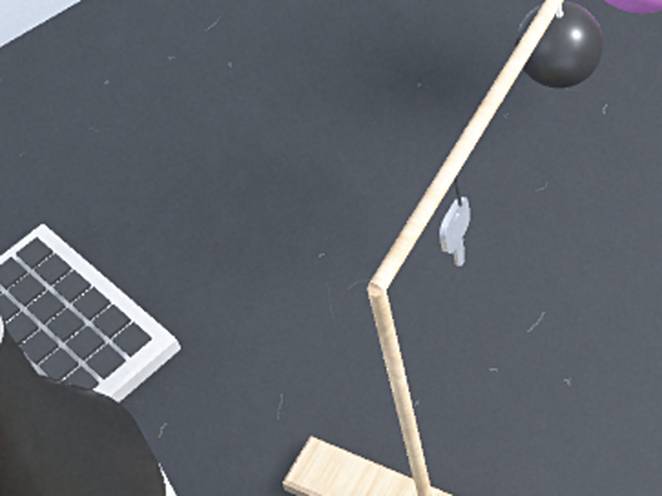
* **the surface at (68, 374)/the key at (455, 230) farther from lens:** surface at (68, 374)
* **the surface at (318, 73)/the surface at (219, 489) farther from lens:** surface at (318, 73)
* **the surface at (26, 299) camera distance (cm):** 85
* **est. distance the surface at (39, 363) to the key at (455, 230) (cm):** 30
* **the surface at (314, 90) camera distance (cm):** 93
